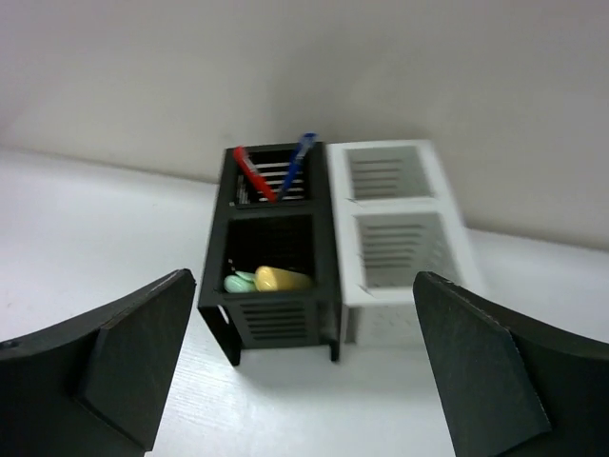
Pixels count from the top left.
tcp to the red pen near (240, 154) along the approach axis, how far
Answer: 8.9 in.
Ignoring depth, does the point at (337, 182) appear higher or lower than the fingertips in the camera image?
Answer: Higher.
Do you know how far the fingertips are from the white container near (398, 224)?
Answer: 8.3 in.
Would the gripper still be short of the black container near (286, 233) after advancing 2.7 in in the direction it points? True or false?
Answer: True.
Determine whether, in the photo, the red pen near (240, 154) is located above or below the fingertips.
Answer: Above.
